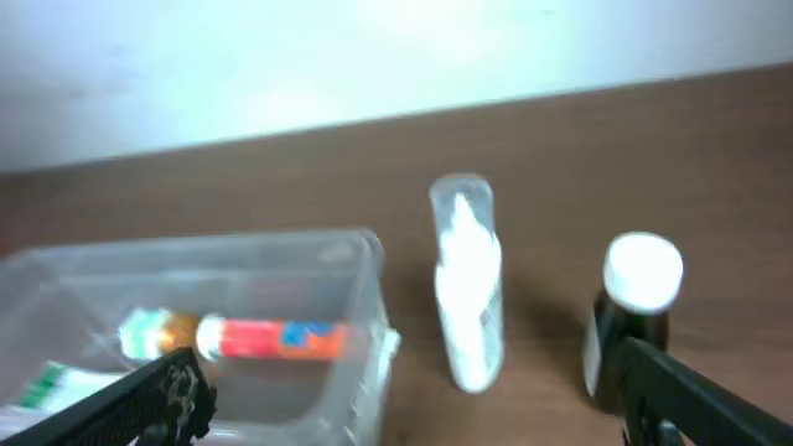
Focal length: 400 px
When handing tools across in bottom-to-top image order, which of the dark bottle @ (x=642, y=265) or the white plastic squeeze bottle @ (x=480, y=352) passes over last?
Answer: the dark bottle
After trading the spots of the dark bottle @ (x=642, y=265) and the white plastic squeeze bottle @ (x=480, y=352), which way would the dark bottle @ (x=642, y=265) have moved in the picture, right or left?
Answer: left
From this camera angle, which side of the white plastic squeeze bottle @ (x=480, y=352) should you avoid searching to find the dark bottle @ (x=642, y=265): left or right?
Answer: left
